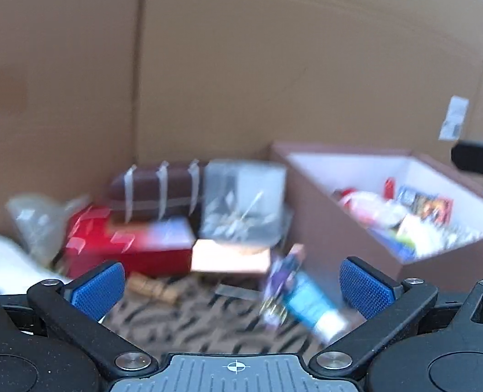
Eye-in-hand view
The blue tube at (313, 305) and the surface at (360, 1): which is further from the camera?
Probably the surface at (360, 1).
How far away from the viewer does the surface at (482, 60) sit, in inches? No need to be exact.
About 22 inches from the camera.
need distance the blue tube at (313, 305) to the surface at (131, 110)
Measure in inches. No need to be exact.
Close to 12 inches.
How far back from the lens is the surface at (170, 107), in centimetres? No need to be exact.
40 centimetres, roughly.
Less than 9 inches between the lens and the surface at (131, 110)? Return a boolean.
False
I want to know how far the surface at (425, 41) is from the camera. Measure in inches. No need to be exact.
Depth: 19 inches.
